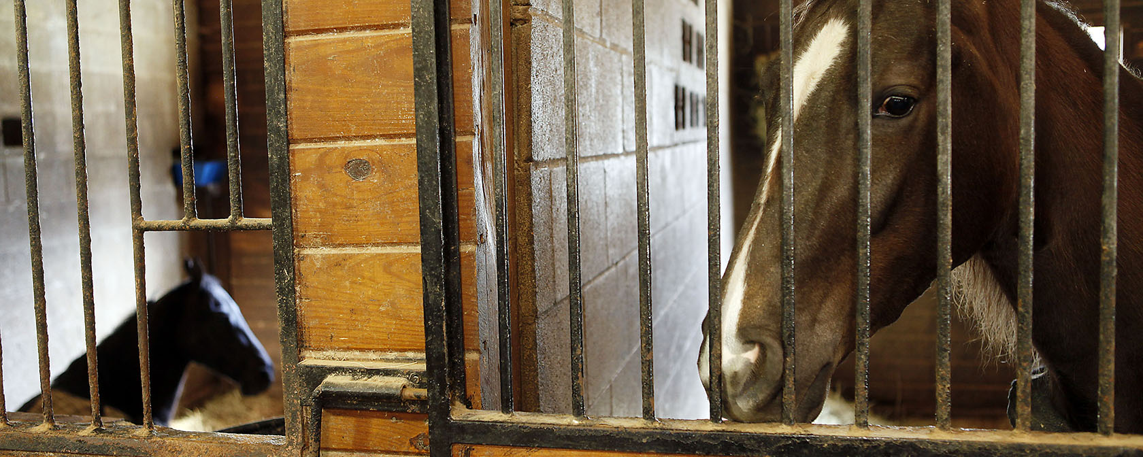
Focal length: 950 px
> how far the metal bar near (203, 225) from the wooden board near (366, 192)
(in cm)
20.0 cm
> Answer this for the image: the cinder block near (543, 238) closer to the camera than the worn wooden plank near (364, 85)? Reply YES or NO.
NO
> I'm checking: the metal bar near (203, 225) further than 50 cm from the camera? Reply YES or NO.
YES
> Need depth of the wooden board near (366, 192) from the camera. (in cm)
112.2 cm
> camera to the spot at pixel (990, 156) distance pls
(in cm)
105.9 cm
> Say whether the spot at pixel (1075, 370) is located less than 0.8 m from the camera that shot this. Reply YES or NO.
NO
